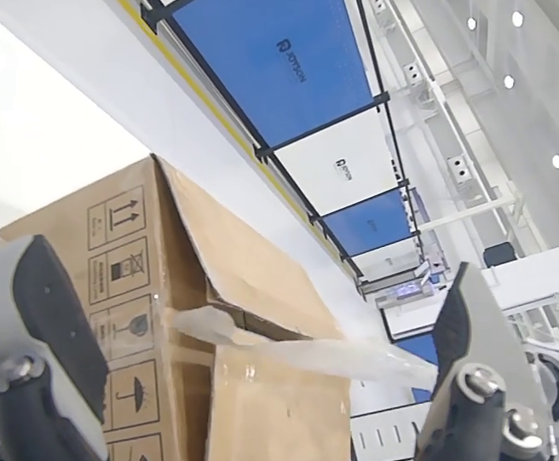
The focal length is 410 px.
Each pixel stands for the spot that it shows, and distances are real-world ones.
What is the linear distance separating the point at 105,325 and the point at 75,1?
6.418 ft

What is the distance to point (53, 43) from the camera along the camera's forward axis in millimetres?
1482

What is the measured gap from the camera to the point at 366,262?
5.909m

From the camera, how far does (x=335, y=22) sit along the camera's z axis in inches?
100.12

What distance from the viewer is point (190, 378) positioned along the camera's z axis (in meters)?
0.224

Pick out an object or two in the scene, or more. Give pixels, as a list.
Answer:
- tape [296, 345]

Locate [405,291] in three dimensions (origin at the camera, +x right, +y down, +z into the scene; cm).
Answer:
(207.8, 100.8, 683.0)

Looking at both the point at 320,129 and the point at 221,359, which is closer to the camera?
the point at 221,359

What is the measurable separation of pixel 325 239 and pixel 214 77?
277.7 centimetres

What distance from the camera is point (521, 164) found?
23.163 feet

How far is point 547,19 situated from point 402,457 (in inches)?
277.89

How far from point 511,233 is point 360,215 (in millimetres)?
3978

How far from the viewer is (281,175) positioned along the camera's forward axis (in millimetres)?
3836

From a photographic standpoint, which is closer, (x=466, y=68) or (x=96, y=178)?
(x=96, y=178)

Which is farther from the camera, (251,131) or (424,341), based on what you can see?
(424,341)

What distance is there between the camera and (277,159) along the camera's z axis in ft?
11.857

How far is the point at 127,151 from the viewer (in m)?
0.542

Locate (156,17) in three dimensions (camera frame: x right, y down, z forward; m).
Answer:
(-0.697, -1.207, 2.285)
